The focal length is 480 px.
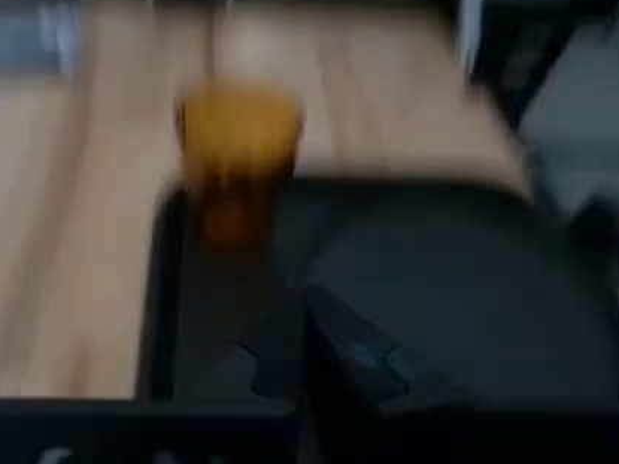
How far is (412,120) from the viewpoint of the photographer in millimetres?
568

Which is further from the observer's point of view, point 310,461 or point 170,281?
point 170,281

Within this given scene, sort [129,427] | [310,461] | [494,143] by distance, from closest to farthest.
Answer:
[129,427] < [310,461] < [494,143]

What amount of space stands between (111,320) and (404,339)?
22.4 cm

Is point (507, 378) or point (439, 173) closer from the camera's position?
point (507, 378)

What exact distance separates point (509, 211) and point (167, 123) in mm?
350

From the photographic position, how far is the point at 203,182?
0.334 meters

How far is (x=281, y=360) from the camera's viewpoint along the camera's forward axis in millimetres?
70

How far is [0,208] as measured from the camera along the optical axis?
0.391 meters

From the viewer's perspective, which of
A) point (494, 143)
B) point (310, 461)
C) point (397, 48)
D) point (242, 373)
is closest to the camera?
point (242, 373)

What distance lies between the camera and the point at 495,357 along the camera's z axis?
39.0 cm

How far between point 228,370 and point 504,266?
0.426 metres

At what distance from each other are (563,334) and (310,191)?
24.0 cm

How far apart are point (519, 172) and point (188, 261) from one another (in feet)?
1.185

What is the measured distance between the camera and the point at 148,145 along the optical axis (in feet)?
1.546

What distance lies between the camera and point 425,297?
414mm

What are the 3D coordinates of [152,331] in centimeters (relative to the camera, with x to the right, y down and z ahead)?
(-11.1, 7.0, 33.2)

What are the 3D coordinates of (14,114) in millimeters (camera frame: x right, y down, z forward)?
(-306, -122, 470)

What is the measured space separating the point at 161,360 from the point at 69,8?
0.523m

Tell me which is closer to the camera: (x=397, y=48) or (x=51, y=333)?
(x=51, y=333)

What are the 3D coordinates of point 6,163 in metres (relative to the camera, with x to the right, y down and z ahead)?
(-0.284, -0.064, 0.425)

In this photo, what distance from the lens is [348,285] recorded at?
0.404 meters

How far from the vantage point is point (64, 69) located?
524 millimetres
